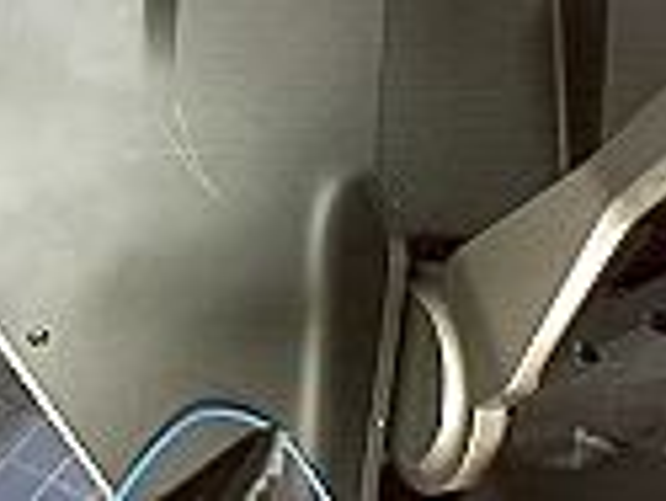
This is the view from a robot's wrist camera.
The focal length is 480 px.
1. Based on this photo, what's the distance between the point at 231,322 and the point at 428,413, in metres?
I get 0.118 metres.
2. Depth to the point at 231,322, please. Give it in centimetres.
Maybe 27.2 centimetres.
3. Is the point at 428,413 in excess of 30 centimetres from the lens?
no
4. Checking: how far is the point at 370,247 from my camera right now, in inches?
Depth: 10.6 inches.
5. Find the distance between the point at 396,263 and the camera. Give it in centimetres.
Approximately 25.8 centimetres.
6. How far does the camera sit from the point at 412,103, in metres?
That's 0.348 metres.
